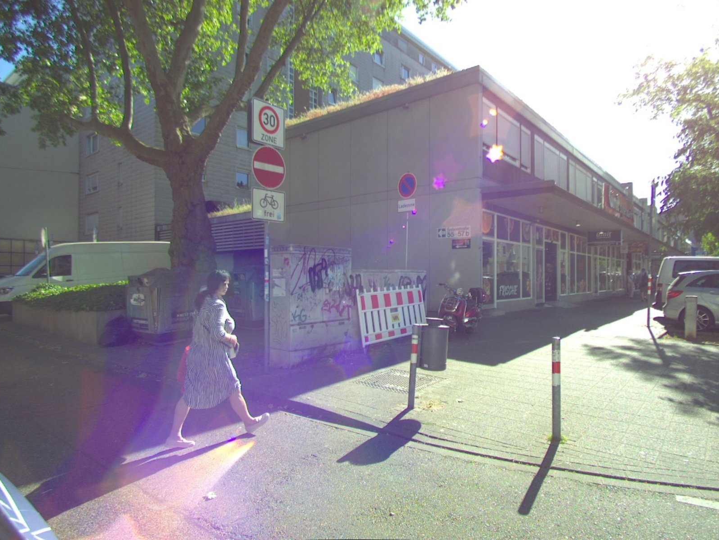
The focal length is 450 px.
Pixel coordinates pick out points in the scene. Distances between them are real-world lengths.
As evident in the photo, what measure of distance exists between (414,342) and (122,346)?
6.35m

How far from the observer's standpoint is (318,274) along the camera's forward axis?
7.09 m

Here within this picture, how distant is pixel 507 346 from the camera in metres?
8.30

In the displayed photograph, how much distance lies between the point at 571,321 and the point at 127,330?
1114 centimetres

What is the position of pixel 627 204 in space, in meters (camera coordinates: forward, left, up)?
(19.89, -11.92, 2.82)

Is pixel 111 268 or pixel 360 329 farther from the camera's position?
pixel 111 268

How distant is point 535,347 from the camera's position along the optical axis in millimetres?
8239

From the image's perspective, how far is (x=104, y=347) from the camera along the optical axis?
9.68 metres

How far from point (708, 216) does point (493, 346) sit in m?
5.33

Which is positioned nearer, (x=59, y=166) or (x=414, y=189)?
(x=414, y=189)

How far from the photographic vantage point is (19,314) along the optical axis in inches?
542

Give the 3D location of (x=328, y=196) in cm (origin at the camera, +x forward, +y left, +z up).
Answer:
(1700, 118, 269)

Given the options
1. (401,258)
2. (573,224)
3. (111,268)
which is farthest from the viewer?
(573,224)

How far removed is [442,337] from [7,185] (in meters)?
33.9

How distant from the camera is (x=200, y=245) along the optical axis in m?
14.9

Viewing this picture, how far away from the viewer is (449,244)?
13.6 metres

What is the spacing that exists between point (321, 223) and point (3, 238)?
85.0 feet

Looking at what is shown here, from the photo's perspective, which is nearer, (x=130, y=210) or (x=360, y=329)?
(x=360, y=329)

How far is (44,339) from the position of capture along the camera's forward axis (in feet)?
36.6

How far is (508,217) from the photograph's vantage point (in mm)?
14889

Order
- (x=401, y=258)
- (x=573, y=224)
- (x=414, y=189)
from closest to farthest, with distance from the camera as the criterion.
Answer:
1. (x=414, y=189)
2. (x=401, y=258)
3. (x=573, y=224)

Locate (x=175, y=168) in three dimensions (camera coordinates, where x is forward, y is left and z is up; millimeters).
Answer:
(14411, 5896, 3157)

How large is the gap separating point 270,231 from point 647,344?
47.3ft
